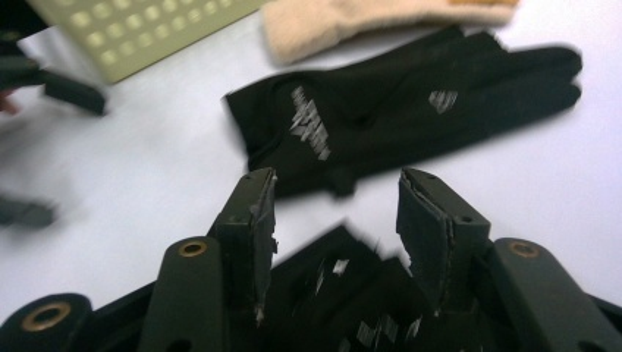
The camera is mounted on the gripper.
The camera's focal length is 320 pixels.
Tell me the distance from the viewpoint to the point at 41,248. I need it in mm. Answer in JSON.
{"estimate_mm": 184}
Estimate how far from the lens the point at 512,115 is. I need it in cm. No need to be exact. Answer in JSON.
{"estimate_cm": 18}
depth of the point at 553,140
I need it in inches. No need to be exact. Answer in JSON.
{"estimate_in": 7}
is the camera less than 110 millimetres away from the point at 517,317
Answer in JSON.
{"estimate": true}
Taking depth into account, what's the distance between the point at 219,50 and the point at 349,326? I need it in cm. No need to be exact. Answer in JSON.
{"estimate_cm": 24}
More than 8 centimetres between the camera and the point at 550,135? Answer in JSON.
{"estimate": true}
